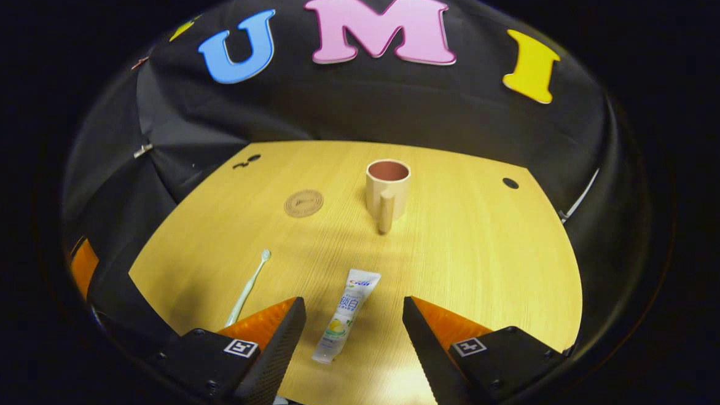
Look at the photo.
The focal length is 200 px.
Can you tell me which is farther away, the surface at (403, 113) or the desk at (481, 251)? the surface at (403, 113)
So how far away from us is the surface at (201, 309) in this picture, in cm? roughly 21.3 cm
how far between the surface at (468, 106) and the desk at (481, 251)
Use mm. roughly 438 mm
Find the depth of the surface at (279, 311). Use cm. roughly 10.6 cm
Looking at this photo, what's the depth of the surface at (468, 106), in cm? roughly 43.4 cm
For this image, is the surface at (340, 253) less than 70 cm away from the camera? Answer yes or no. yes
